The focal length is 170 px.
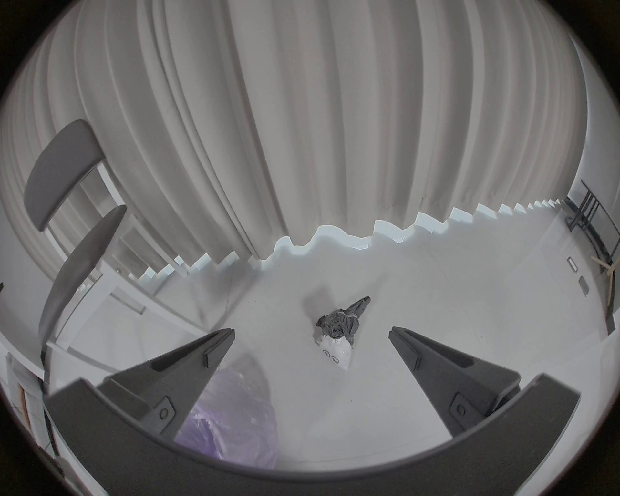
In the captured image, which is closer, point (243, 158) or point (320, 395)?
point (320, 395)

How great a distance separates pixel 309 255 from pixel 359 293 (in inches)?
9.56

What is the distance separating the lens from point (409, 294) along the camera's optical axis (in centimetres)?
47.4

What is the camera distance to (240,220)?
1.662 ft

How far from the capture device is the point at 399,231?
657 millimetres

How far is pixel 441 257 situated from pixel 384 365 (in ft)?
1.48

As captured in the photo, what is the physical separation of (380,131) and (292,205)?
336 millimetres

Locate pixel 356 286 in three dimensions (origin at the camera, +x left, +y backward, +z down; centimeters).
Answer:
(-15.5, -53.1, 12.6)

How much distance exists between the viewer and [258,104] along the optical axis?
0.31 metres

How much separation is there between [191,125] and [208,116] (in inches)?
1.99

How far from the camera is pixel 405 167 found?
45.7 cm

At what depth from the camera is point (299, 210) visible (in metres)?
0.55

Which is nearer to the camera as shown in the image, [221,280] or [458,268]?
[458,268]

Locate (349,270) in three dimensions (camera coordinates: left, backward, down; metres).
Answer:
(-0.141, -0.579, 0.077)

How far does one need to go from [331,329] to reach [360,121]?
487 mm

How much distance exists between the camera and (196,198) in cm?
50.1

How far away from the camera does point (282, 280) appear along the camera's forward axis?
1.960 feet

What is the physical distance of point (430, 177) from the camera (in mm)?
514

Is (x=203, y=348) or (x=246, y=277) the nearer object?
(x=203, y=348)

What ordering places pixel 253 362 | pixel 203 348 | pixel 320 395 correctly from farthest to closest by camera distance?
pixel 253 362 > pixel 320 395 > pixel 203 348

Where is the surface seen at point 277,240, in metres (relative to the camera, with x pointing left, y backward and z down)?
(0.133, -0.692, -0.032)

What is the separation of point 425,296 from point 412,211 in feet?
1.02

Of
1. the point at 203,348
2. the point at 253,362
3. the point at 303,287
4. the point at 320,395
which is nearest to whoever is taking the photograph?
the point at 203,348
